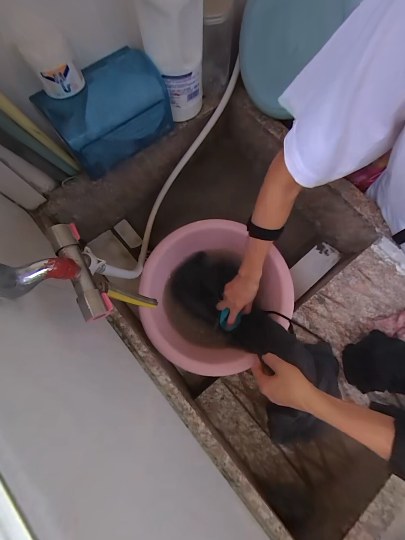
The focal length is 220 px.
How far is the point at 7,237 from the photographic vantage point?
0.54 metres

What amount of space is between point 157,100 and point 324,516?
32.58 inches

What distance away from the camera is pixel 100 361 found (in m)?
0.31

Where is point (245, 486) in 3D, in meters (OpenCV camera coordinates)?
(0.068, 0.346, 0.360)

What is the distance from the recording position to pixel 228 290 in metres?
0.54

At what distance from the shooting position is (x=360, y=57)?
0.19m

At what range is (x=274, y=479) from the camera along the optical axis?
0.46 meters

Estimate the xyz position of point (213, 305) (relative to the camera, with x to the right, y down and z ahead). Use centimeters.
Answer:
(2.8, 9.1, 58.1)

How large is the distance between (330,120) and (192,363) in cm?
46.6

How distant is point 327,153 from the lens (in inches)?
10.05

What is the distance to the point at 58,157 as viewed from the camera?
17.48 inches

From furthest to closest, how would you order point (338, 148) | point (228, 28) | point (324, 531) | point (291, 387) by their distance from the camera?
point (228, 28)
point (324, 531)
point (291, 387)
point (338, 148)

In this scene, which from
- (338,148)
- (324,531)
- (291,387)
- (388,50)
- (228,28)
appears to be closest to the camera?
(388,50)

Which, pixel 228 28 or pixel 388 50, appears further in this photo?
pixel 228 28

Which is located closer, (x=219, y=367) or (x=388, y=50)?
(x=388, y=50)

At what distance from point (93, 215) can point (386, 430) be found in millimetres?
674

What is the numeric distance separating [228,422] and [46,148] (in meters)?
0.66

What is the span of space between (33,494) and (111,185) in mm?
553

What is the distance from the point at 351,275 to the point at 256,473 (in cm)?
47.0

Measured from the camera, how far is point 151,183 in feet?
2.12

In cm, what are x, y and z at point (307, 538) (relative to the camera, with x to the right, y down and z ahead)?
(17.7, 45.3, 37.8)

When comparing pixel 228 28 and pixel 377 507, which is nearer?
pixel 377 507

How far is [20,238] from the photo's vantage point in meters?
0.56
